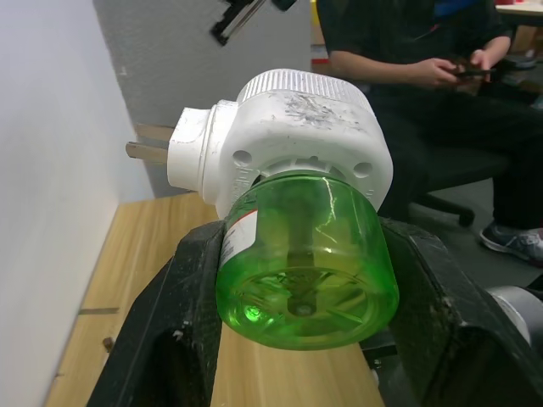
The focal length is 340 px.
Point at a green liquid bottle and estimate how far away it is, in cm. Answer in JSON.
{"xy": [306, 281], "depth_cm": 7.1}
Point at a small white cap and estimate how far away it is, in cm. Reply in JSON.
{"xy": [189, 137], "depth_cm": 10.8}
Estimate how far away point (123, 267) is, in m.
0.435
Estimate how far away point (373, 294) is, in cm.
7.2
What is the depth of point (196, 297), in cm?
6.3
